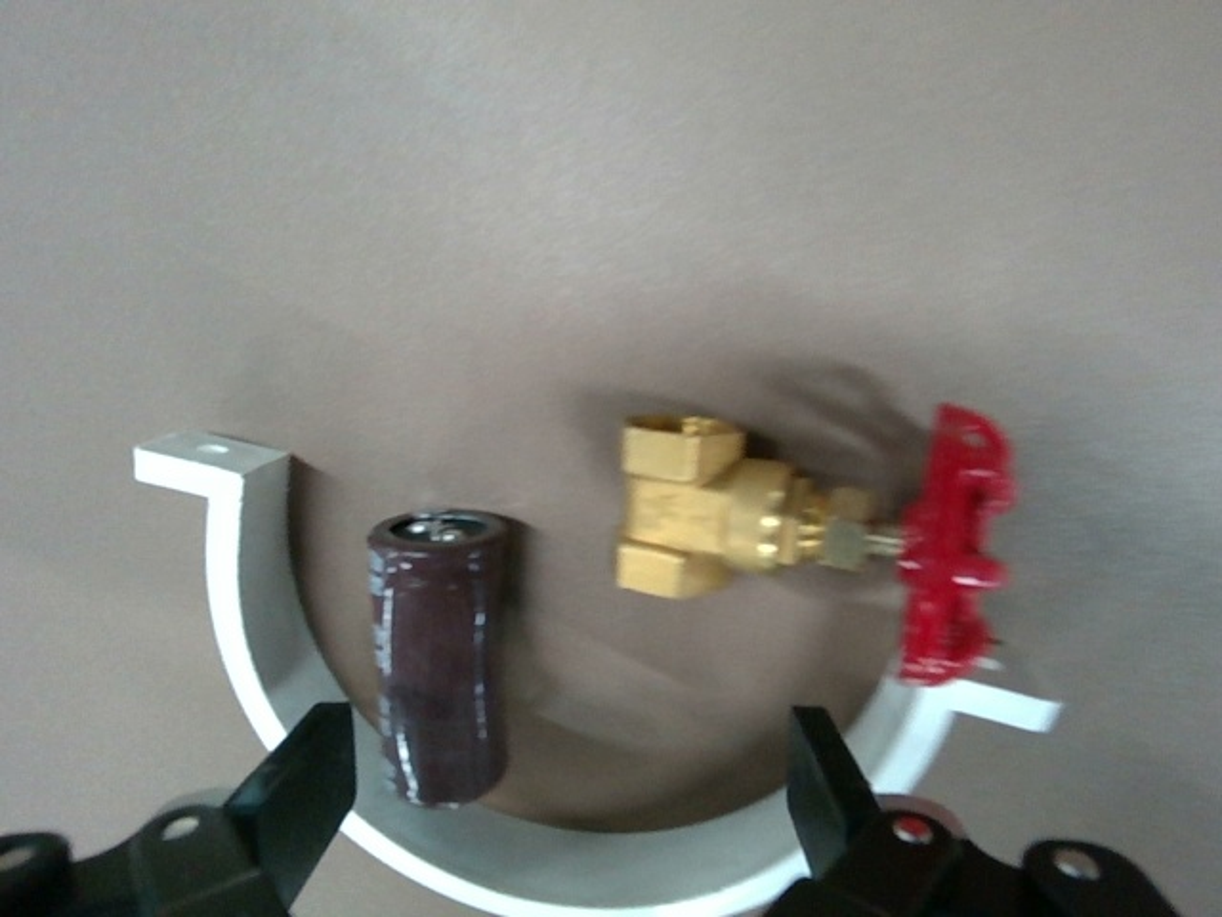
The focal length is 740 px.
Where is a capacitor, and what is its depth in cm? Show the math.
Position in the image: (442, 652)
Endpoints: (438, 512), (438, 805)
Span in pixels = 805 − 512 = 293 px
True span ≈ 6.5 cm
Distance from the camera = focal length × true span ÷ span in pixels = 740 × 6.5 ÷ 293 = 16.4 cm
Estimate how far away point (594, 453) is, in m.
0.170
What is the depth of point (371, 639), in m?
0.190
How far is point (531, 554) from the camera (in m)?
0.178
